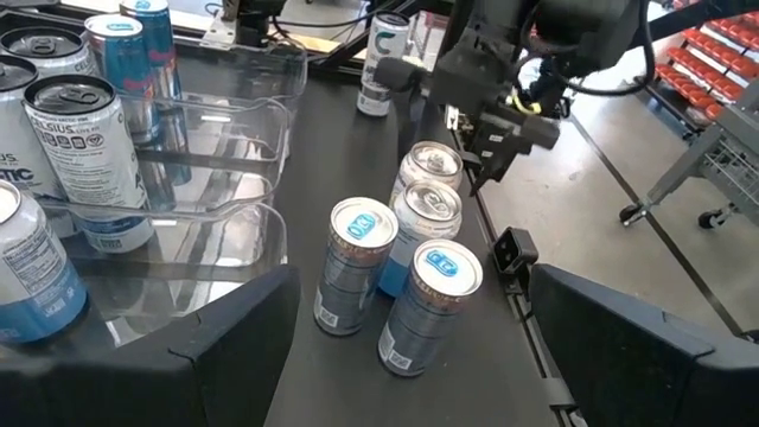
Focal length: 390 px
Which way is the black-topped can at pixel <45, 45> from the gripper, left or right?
My answer: left.
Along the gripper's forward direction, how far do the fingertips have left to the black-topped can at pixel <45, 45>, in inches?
9.9 in forward.
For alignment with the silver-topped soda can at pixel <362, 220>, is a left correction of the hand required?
Yes.
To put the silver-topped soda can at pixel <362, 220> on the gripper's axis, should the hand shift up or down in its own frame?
The gripper should go down.
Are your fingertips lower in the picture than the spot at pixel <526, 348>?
No.
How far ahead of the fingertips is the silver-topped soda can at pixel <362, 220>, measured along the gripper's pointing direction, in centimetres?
17.8 cm.
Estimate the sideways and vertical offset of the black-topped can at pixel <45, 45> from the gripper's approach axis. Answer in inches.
Move the gripper 11.6 in left and 3.2 in up.
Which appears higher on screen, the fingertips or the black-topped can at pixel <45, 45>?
In the picture, the black-topped can at pixel <45, 45> appears higher than the fingertips.
